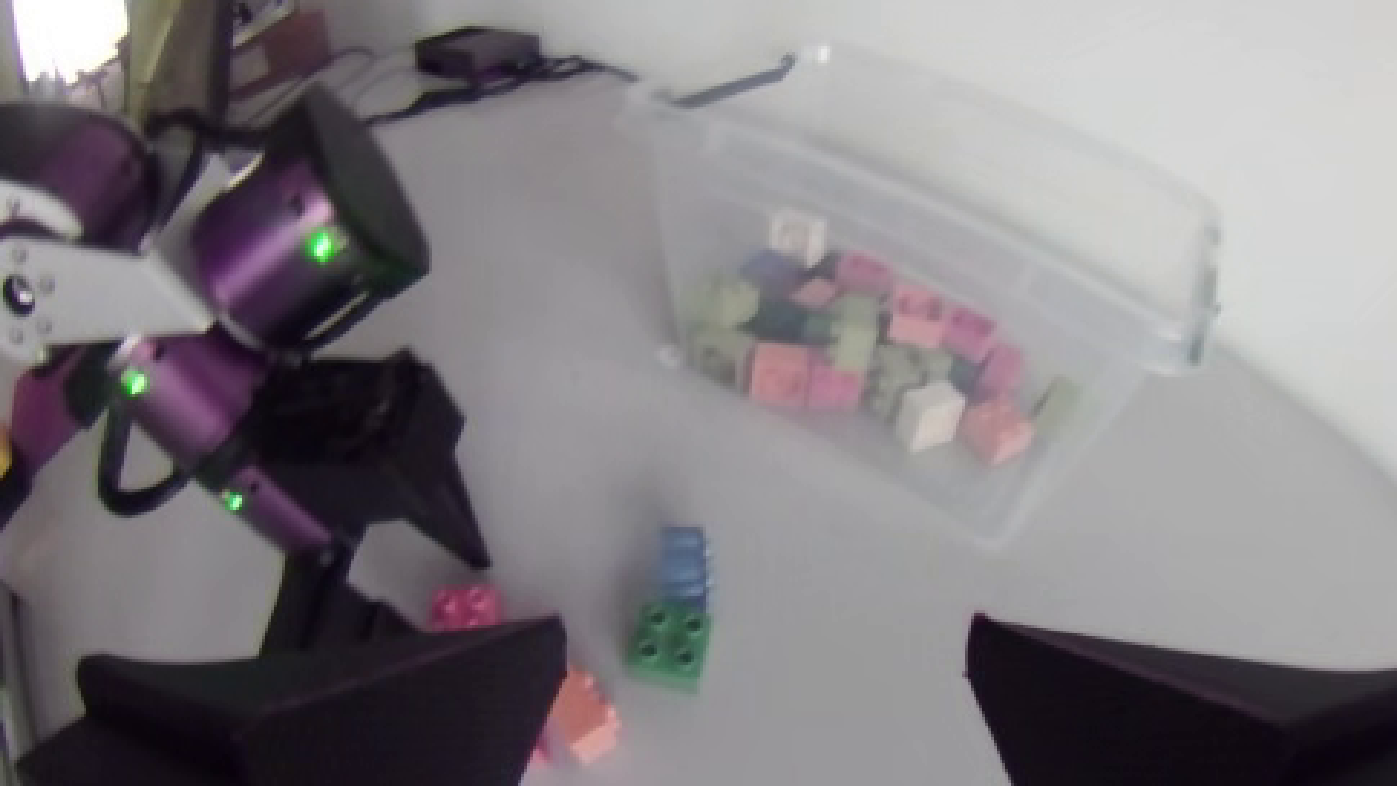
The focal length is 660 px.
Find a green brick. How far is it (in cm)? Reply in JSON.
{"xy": [669, 643], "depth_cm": 27.3}
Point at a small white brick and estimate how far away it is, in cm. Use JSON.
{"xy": [931, 407], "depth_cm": 30.2}
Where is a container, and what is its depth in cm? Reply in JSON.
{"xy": [1009, 263], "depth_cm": 21.2}
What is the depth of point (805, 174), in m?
0.241
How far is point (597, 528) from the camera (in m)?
0.331
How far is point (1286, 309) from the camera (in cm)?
45.3
